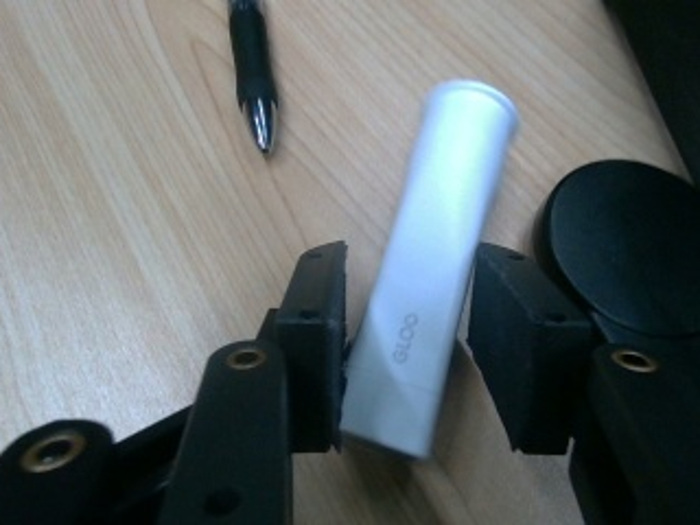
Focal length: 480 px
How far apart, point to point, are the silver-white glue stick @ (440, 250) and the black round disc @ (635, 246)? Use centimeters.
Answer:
about 5.1 centimeters
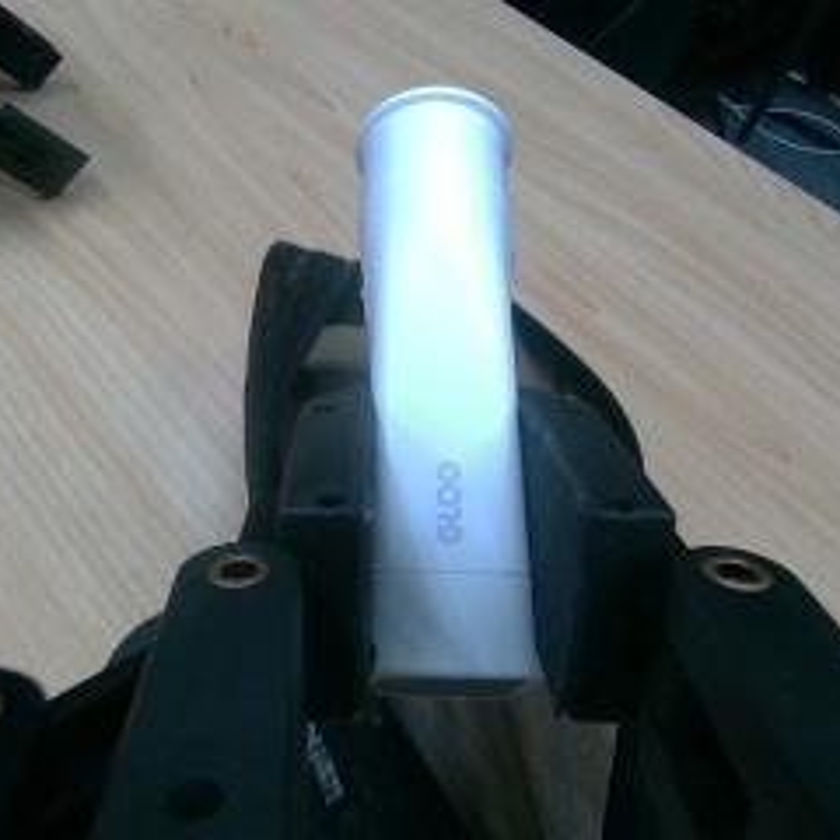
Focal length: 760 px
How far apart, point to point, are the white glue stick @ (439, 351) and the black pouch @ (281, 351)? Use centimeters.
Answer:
about 8.6 centimeters
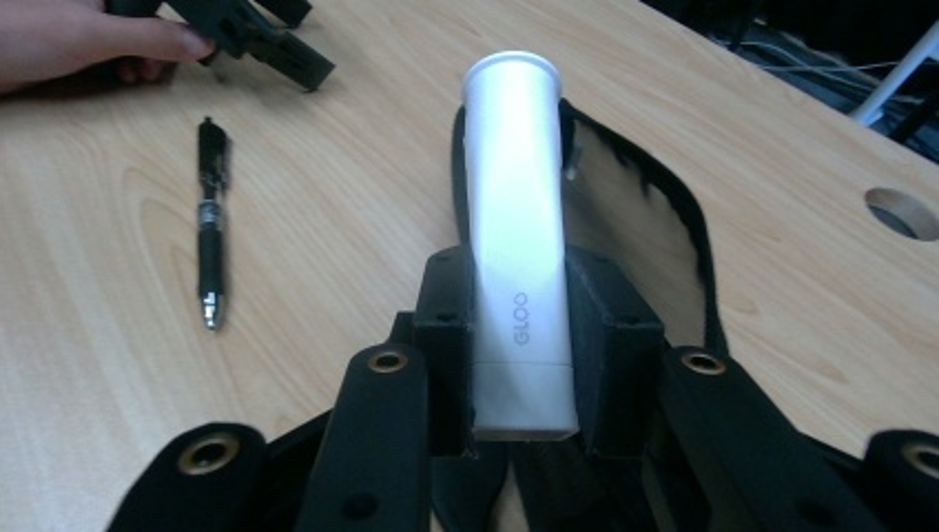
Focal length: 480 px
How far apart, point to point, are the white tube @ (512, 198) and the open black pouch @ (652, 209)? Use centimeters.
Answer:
about 12.0 centimeters
